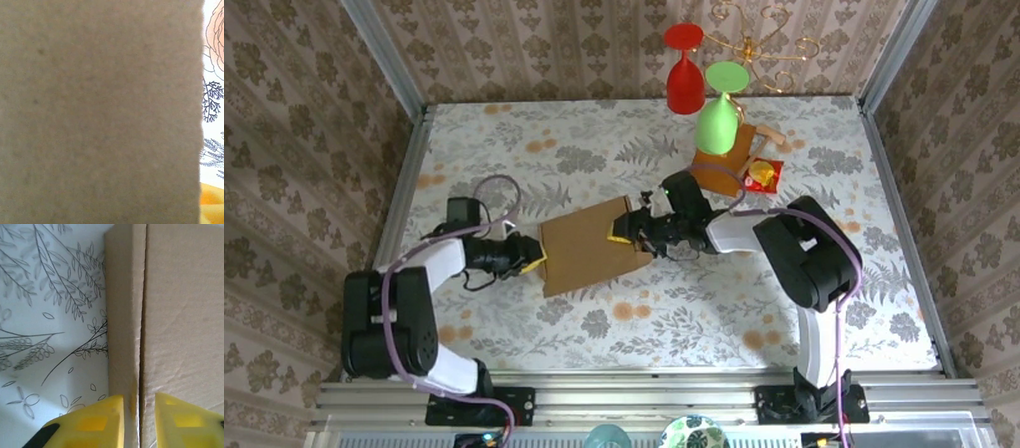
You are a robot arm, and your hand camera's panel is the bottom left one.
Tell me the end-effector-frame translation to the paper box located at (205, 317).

right by 4.7 cm / up by 2.8 cm / forward by 5.2 cm

